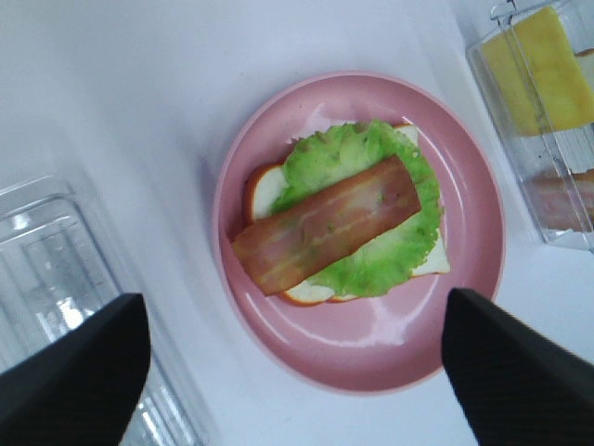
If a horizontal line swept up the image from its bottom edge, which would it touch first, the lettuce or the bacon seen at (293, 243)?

The bacon.

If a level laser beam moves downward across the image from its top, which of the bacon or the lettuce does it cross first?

The lettuce.

